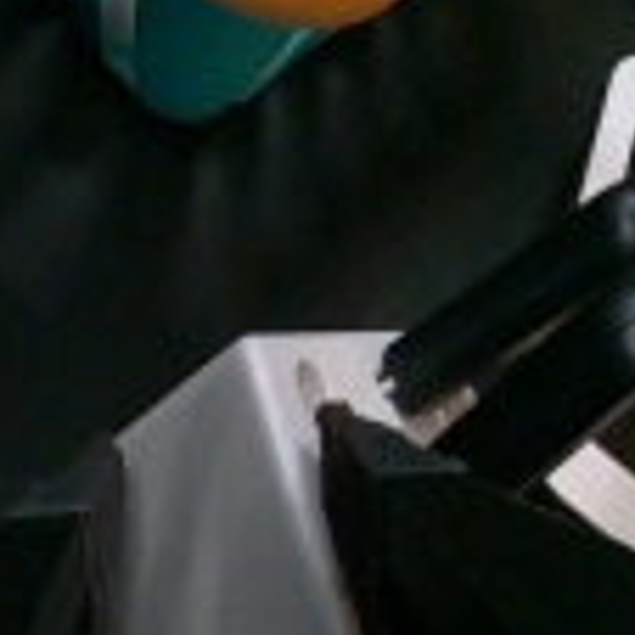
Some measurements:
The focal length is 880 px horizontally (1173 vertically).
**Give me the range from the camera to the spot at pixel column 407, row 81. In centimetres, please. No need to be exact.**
31 centimeters.

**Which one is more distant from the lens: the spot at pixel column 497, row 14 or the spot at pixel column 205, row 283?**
The spot at pixel column 497, row 14.

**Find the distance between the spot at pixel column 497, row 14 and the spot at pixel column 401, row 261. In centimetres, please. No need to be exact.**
9 centimeters.

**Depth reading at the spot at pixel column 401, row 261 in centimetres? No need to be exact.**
29 centimeters.

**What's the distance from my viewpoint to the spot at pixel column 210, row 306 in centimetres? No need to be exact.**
26 centimeters.

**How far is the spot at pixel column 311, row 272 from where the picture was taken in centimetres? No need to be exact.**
28 centimeters.

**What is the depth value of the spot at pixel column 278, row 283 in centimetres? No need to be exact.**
27 centimeters.

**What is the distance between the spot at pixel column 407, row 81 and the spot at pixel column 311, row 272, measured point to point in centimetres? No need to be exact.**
7 centimeters.

